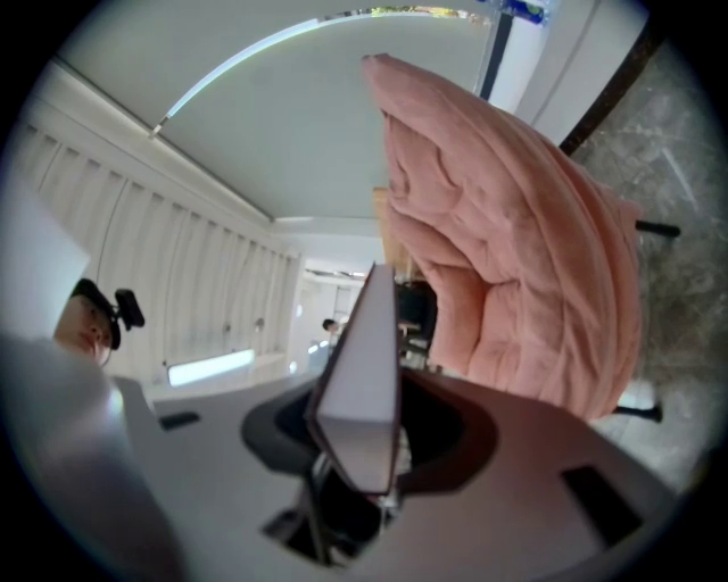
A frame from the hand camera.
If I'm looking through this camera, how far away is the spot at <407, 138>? 26.5 centimeters or so.
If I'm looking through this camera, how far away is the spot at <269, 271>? 260.2 centimeters or so.
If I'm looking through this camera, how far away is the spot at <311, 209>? 178.4 centimeters or so.
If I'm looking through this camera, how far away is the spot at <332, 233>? 191.9 centimeters or so.
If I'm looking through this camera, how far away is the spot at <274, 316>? 285.8 centimeters or so.
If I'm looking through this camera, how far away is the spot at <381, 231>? 155.7 centimeters or so.
